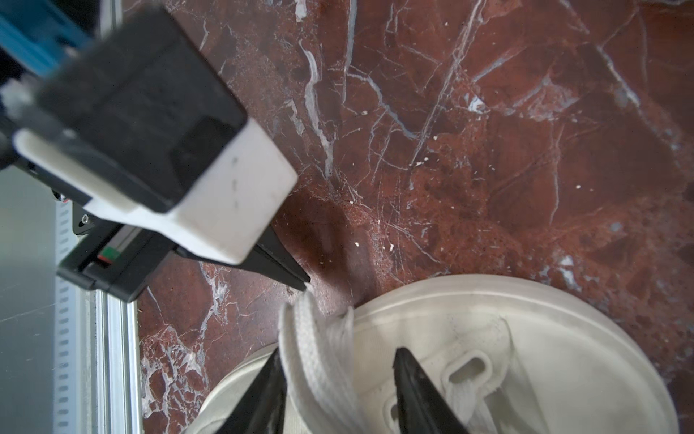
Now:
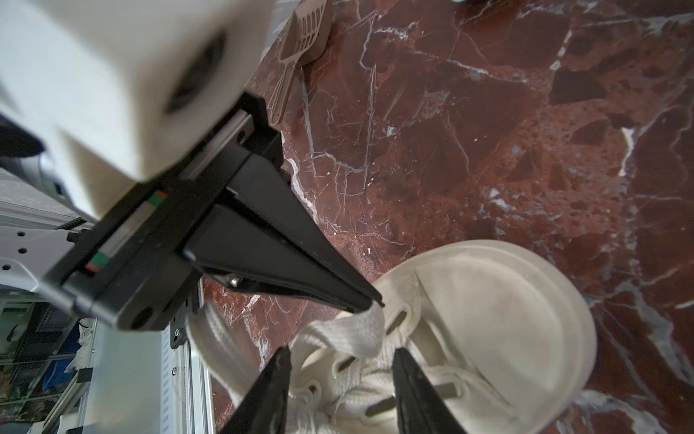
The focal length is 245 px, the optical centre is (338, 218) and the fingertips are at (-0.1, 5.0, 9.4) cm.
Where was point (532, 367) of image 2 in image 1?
out of view
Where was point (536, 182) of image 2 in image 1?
[617, 276]
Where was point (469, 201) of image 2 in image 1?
[535, 255]
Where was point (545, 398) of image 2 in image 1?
out of view
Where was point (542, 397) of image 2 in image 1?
out of view
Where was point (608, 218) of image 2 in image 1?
[662, 347]
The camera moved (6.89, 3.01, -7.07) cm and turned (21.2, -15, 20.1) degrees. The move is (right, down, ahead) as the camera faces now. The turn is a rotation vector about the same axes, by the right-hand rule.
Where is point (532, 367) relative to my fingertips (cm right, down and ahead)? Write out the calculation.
Same point in image 1: out of view, so can't triangulate
Depth by eye ≈ 9.9 cm
Right of the camera ≈ 7.9 cm
Down from the camera ≈ 5.6 cm
From the fingertips = (right, down, depth) - fingertips = (7.9, 5.6, 9.9) - (-0.1, 5.0, 9.4) = (8.0, 0.6, 0.5) cm
If I closed now, would that point be between the fingertips? no
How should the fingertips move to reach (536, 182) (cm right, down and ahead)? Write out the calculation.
Same point in image 1: (617, 276)
Lens distortion: small
With the camera's turn undone = (617, 276) rotated by (-21.2, 15, -20.1) degrees = (918, 251)
Shift in x = 918 - 536 = 382 px
Pixels from centre = 918 - 338 = 580 px
Depth = (focal length × move right - pixels from centre × move ahead) / shift = (245 × 6.89 - 580 × (-7.07)) / 382 = (1688.05 - (-4100.6)) / 382 = 5788.65 / 382 = 15.2 cm
Right of the camera ≈ 12.4 cm
Down from the camera ≈ -2.1 cm
From the fingertips = (right, down, depth) - fingertips = (12.4, -2.1, 15.2) - (-0.1, 5.0, 9.4) = (12.5, -7.1, 5.8) cm
If I closed now, would that point be between the fingertips? no
